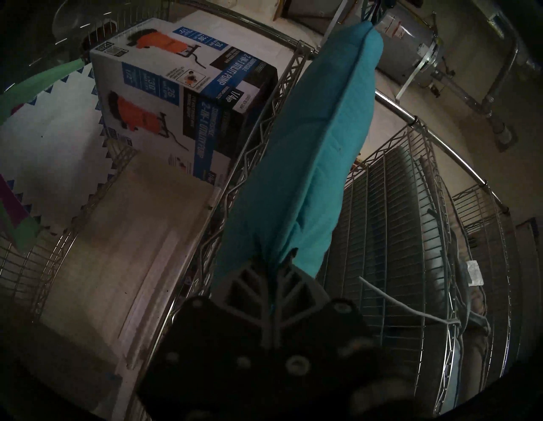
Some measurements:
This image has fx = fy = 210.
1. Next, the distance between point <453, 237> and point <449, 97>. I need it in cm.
286.9 cm
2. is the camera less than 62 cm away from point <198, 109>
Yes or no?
Yes
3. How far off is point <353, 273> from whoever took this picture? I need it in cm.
53.2 cm
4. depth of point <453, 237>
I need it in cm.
32.1 cm
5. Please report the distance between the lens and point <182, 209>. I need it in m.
0.693 m
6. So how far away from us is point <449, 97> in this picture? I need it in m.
2.040 m
